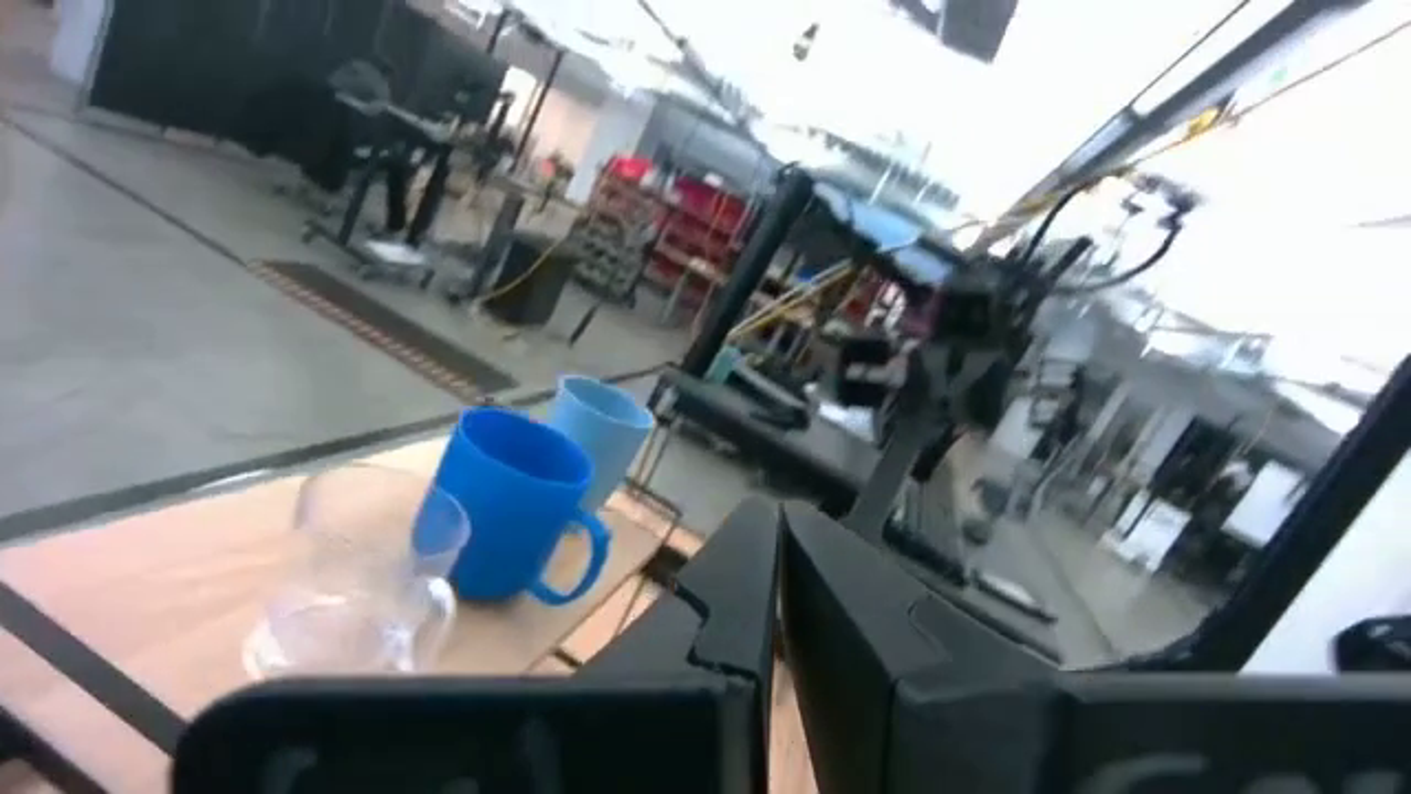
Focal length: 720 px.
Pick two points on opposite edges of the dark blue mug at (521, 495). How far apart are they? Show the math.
Physical size ≈ 10.6 cm
Edge pixels: (521, 415), (521, 592)
Size in pixels = 592 - 415 = 177 px
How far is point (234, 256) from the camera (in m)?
2.54
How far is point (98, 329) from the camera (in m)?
1.88
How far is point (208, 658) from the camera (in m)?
0.30
